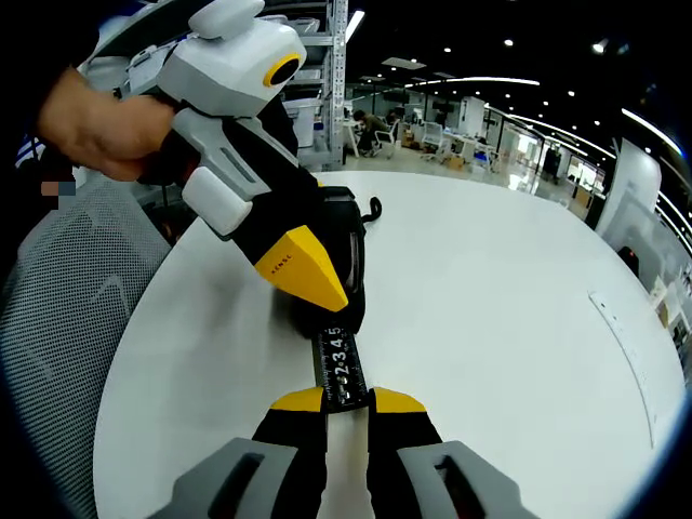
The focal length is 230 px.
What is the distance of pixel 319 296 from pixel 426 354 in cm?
8.7

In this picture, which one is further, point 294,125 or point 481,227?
point 294,125

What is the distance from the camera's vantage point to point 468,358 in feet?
0.465

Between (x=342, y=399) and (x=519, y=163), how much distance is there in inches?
234.22

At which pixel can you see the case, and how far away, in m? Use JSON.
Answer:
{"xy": [335, 253], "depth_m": 0.125}

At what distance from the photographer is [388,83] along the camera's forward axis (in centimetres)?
401.1

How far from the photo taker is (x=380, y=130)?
308.0 cm

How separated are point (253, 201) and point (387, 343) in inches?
4.80

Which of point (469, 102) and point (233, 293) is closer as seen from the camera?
point (233, 293)

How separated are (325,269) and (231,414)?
0.341ft

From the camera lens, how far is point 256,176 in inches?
3.78

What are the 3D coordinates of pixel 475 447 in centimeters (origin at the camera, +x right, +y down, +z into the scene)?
(7.5, 10.2, 9.2)

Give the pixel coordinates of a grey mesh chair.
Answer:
(60, 356)

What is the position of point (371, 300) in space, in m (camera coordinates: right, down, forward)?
(0.018, 0.019, 0.184)

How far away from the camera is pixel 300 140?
0.902 meters

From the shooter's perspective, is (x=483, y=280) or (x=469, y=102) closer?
(x=483, y=280)

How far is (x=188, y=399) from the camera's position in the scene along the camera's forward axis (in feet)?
0.347

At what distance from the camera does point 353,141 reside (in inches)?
116.56

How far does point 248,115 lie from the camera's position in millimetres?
100
